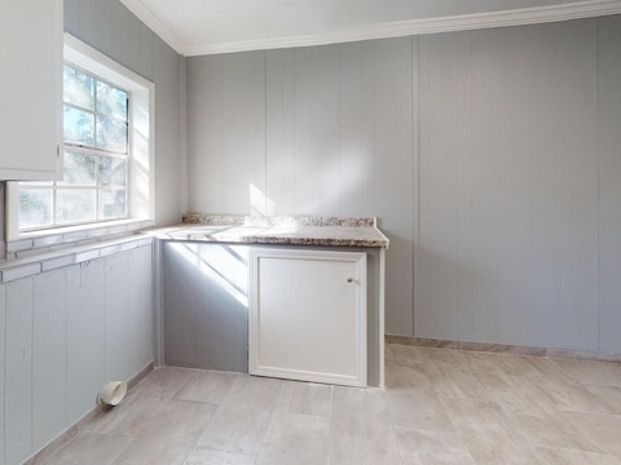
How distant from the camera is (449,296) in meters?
3.01

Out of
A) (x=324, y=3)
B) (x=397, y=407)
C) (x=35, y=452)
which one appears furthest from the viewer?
(x=324, y=3)

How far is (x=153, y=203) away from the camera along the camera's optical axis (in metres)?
2.71

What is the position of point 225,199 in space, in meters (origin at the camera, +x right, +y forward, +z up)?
(-0.76, 3.25, 0.29)

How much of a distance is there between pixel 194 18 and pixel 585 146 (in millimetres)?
3008

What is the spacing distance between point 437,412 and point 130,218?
7.78ft

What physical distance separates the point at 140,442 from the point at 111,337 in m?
0.60

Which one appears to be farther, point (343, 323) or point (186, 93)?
point (186, 93)

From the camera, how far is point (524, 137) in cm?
289

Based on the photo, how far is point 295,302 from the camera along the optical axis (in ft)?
7.79

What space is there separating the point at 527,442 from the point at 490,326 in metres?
1.18

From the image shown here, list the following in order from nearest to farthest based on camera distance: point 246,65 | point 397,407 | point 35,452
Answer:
point 35,452, point 397,407, point 246,65

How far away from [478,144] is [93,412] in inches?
122

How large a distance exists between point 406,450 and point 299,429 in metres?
0.52

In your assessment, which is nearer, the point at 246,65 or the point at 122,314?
the point at 122,314

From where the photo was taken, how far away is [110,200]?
247 centimetres

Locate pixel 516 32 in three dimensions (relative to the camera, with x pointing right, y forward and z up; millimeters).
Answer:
(1514, 2865, 1478)

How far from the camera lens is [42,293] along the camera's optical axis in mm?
1560

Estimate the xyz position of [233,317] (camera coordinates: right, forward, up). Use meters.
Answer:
(-0.52, 2.46, -0.57)

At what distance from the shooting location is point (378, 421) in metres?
1.99

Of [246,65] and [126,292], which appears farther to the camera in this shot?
[246,65]

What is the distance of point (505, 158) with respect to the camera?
2.91m

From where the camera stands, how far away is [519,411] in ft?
7.06
